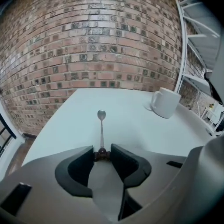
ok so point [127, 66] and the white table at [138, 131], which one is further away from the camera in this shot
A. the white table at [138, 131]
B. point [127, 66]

B

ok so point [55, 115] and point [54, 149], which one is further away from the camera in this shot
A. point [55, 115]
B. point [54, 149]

A

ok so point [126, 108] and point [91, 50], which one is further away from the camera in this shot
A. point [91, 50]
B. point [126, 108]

A

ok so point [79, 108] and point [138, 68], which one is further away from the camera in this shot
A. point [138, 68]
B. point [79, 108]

A

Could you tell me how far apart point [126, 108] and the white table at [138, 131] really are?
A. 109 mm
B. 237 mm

A

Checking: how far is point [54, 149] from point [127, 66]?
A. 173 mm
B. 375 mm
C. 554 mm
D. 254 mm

C

